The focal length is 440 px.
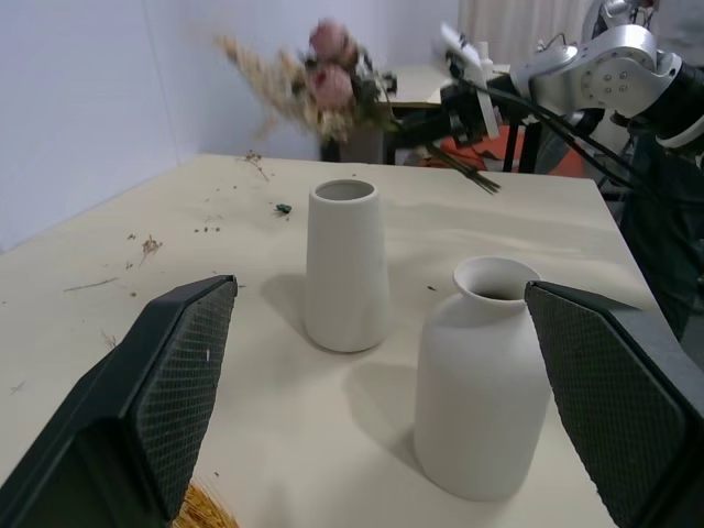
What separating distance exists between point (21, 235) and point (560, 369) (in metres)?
0.66

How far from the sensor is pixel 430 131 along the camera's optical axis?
1.258ft

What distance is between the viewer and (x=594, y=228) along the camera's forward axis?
22.19 inches

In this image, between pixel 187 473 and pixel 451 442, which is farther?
pixel 451 442

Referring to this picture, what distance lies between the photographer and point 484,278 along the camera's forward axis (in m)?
0.23

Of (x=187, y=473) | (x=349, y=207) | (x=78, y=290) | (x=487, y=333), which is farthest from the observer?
(x=78, y=290)

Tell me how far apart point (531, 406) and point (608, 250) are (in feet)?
1.24

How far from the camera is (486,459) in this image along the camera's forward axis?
23.3 centimetres

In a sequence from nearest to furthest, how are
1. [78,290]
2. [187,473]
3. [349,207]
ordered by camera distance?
1. [187,473]
2. [349,207]
3. [78,290]

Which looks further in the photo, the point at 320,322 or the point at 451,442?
the point at 320,322

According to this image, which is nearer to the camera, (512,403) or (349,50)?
(512,403)

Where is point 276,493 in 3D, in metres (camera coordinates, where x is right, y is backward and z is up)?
(-0.045, -0.259, -0.137)

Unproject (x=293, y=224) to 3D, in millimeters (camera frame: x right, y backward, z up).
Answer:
(-80, -593, 55)

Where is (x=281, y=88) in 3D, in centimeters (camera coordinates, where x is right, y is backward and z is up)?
(-5.5, -33.6, 13.8)

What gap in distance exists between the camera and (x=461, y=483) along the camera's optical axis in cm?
24.6

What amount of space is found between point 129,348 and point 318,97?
292 millimetres

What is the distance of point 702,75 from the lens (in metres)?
0.33

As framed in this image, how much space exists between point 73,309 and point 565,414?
48.0 cm

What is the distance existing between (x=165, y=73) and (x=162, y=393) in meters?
0.79

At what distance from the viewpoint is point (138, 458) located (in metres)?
0.06

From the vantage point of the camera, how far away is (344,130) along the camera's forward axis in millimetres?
336

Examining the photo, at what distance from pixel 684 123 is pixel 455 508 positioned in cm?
34.0

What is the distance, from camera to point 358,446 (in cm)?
28.8
